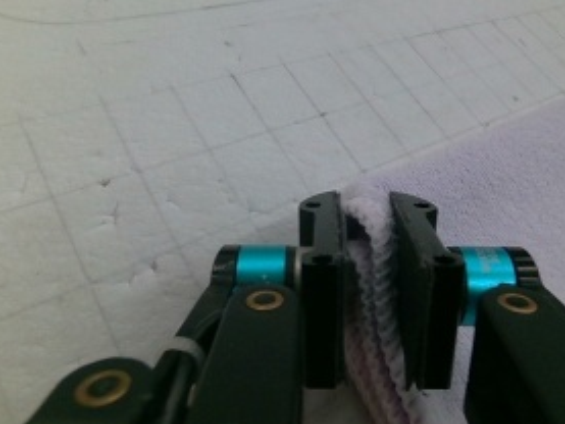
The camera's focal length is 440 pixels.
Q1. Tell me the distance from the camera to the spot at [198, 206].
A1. ~11.4 centimetres.

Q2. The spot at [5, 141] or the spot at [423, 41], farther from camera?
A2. The spot at [423, 41].

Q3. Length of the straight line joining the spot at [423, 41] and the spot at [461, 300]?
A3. ~13.7 centimetres.

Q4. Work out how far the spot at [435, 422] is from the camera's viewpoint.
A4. ~8.3 centimetres.

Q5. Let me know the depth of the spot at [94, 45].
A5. ~13.4 centimetres.

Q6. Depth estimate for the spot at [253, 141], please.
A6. ~12.9 centimetres.

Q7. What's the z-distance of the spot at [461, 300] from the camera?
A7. ~7.3 centimetres.

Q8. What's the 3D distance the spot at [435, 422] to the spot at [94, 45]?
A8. ~13.3 centimetres.

